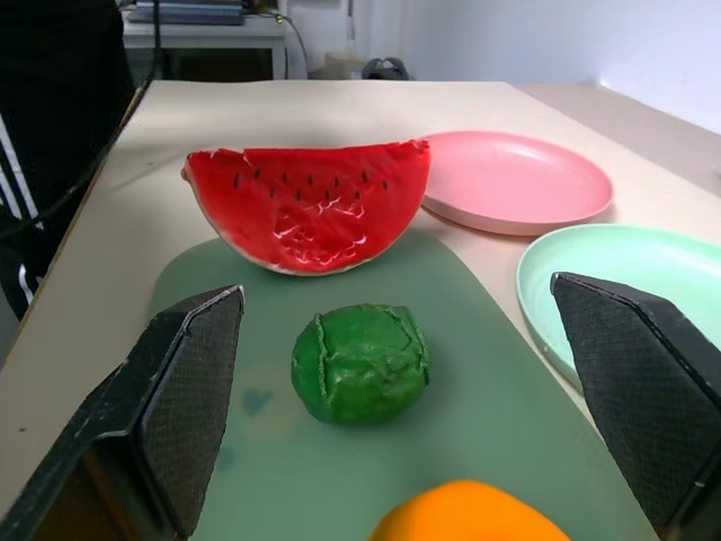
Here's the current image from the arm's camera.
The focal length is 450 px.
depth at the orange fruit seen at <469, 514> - 13 cm
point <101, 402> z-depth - 6 cm
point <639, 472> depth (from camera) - 7 cm
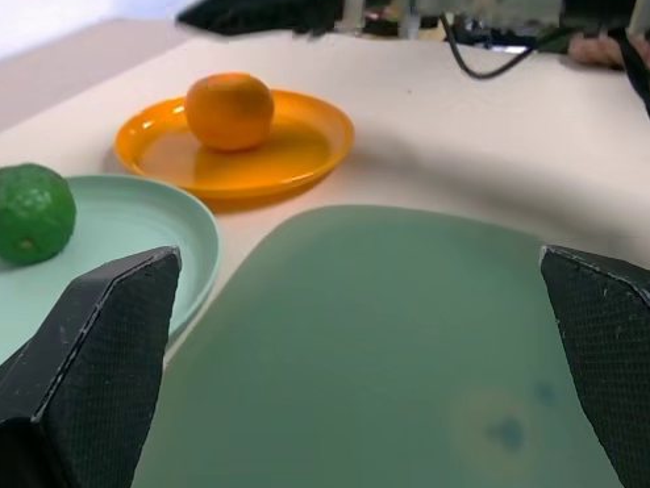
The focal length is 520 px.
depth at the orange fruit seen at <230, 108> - 40 cm
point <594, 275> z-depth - 8 cm
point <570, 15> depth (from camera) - 29 cm
